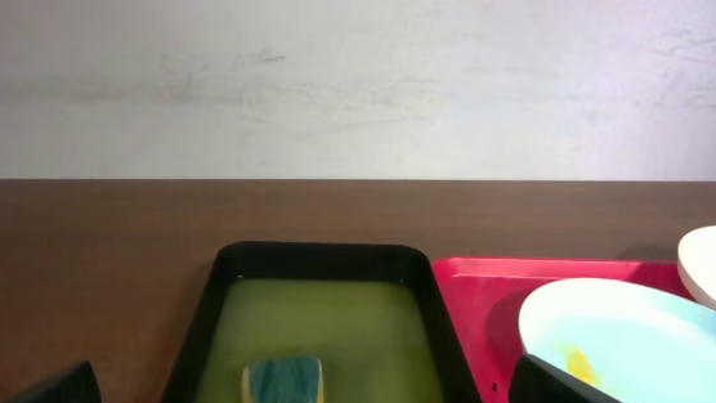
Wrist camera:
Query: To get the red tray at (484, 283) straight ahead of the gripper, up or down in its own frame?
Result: down
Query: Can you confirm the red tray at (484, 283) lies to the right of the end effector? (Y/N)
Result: Y
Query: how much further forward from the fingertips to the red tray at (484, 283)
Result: roughly 271 mm
